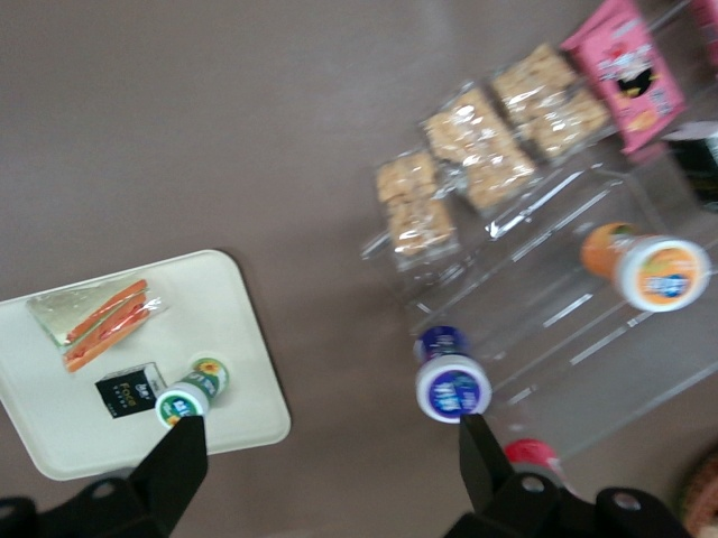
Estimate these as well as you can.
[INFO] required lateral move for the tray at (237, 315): left
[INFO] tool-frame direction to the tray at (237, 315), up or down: down
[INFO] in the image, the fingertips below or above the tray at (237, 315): below
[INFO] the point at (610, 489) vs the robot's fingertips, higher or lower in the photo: lower
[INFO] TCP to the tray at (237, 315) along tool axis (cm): 36.9
